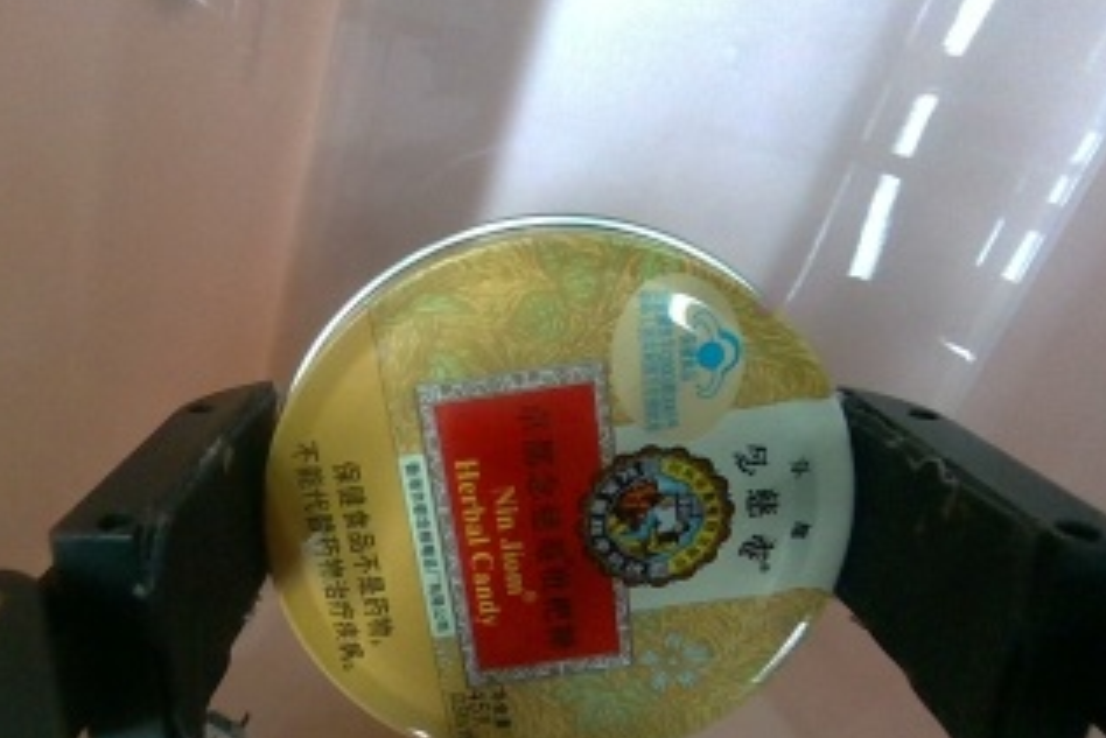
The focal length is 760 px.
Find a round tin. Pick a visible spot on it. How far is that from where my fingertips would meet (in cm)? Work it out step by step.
Where the fingertips would meet: pixel (531, 442), depth ≈ 11.2 cm
Round tin: pixel (561, 470), depth ≈ 8.3 cm
Ahead = object depth - fingertip depth = 8.3 - 11.2 = -2.9 cm
Right of the fingertips ≈ 0.1 cm
Down from the fingertips ≈ 0.1 cm
Distance = sqrt(ahead^2 + right^2 + down^2) = sqrt((-2.9)^2 + 0.1^2 + 0.1^2) = 2.9 cm
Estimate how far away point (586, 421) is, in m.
0.082
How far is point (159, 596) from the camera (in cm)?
6.6
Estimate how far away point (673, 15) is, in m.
0.137
